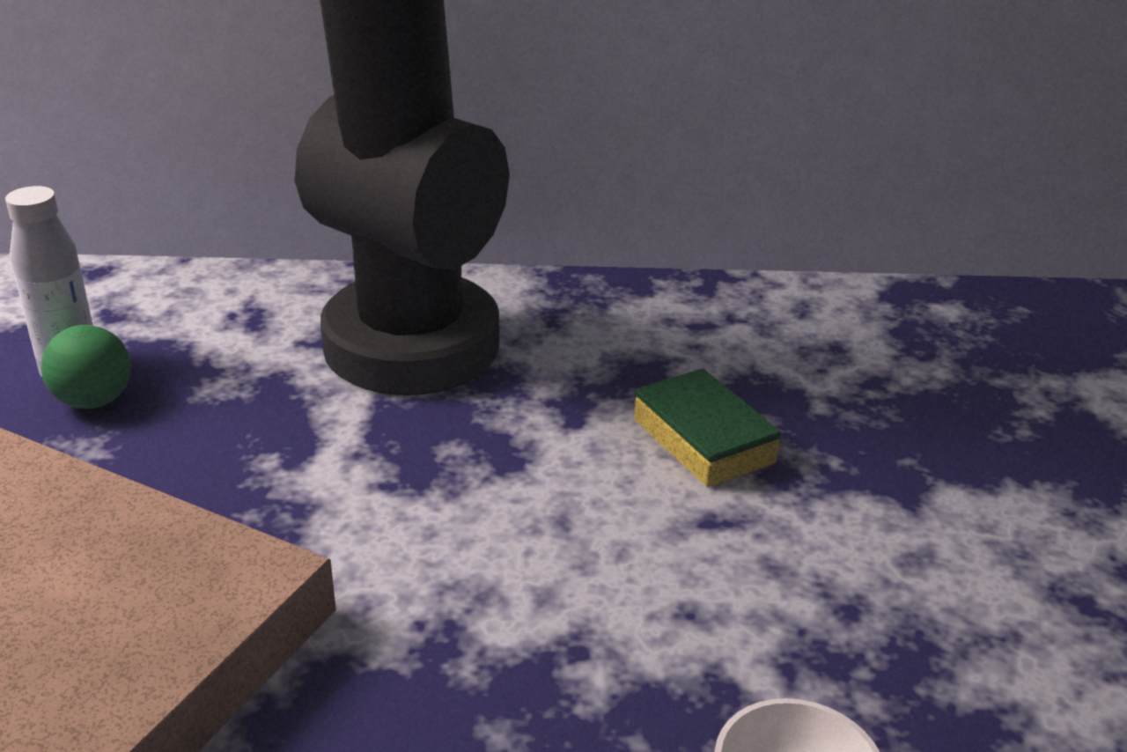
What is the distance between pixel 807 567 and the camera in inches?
27.80

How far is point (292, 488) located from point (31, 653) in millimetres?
205

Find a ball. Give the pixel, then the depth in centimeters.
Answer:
(85,366), 79.0 centimeters

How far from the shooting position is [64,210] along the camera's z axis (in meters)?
0.992

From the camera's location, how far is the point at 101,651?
0.586m

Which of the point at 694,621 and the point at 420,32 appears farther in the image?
the point at 420,32

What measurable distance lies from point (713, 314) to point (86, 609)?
52.5 centimetres

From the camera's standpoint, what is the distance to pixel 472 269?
1.007 meters

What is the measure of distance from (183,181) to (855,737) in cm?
68.6

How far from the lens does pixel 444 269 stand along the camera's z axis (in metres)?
0.835

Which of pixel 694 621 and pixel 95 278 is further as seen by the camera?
pixel 95 278

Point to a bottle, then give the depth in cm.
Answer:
[45,268], 80.4 cm

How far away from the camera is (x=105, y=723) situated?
54.9 centimetres

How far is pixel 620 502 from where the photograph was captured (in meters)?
0.753

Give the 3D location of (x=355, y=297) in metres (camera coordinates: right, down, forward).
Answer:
(-0.154, -0.058, 0.892)

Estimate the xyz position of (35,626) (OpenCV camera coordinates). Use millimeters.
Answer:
(-262, 124, 599)

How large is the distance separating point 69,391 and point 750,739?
1.623 feet

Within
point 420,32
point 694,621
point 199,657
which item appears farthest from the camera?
point 420,32

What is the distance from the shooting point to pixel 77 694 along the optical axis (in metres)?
0.563
